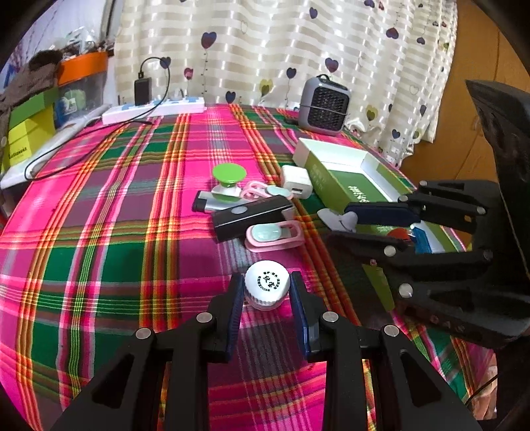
If the white charger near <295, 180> and the grey fan heater were moved into a crowded drawer, which would need the smaller clear patch, the white charger or the grey fan heater? The white charger.
If both sat the same distance from one lamp, which of the white charger or the grey fan heater would cast the larger shadow? The grey fan heater.
Using a heat-style depth colormap where near is light and far is dark, would the white ridged cap near <267, 281> or the white charger be the darker patch? Answer the white charger or the white ridged cap near <267, 281>. The white charger.
If objects were handed over in order from the top of the image to the bottom, which of the grey fan heater or the white ridged cap near <267, 281> would be handed over first? The grey fan heater.
If the white ridged cap near <267, 281> and the grey fan heater were slid sideways until both sat on one line of sight from the camera, which would block the view of the other, the white ridged cap near <267, 281> or the grey fan heater? The white ridged cap.
